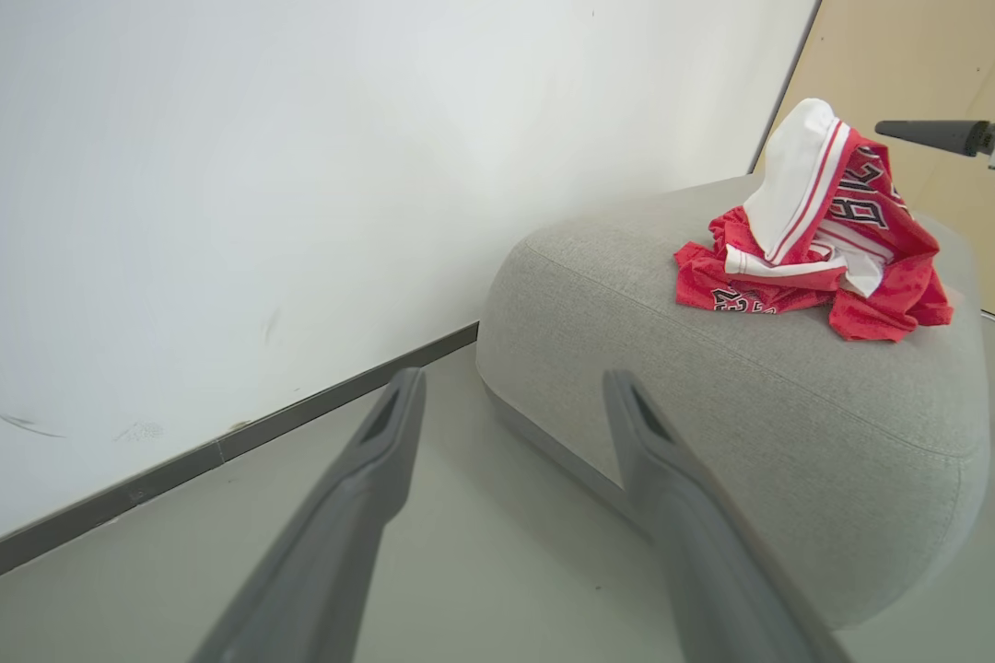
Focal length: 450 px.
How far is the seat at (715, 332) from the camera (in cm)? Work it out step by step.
Actual span ≈ 50.8 cm
Edges: (532, 233), (988, 481)
Span in pixels = √((988 − 532)² + (481 − 233)²) = 519 px
Distance = focal length × actual span ÷ span in pixels = 450 × 50.8 ÷ 519 = 44.0 cm
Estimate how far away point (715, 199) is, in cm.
71.5
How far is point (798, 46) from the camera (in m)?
1.550
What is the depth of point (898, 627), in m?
0.551
